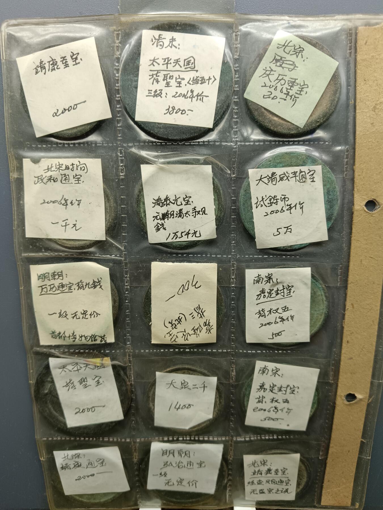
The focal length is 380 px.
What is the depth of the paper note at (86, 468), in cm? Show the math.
Endpoints: (58, 473), (123, 469)
True span ≈ 3.0 cm
Span in pixels = √((123 − 58)² + (473 − 469)²) = 65 px
Depth = focal length × true span / span in pixels = 380 × 3.0 / 65 = 17.5 cm
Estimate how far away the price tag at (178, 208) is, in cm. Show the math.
Endpoints: (178, 164), (178, 241)
True span ≈ 2.9 cm
Span in pixels = 241 − 164 = 77 px
Depth = focal length × true span / span in pixels = 380 × 2.9 / 77 = 14.3 cm
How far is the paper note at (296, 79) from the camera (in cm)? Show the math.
Endpoints: (310, 44), (273, 113)
True span ≈ 2.9 cm
Span in pixels = √((310 − 273)² + (113 − 44)²) = 78 px
Depth = focal length × true span / span in pixels = 380 × 2.9 / 78 = 14.1 cm
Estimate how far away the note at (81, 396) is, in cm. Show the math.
Endpoints: (73, 359), (89, 425)
True span ≈ 3.0 cm
Span in pixels = √((89 − 73)² + (425 − 359)²) = 68 px
Depth = focal length × true span / span in pixels = 380 × 3.0 / 68 = 16.8 cm
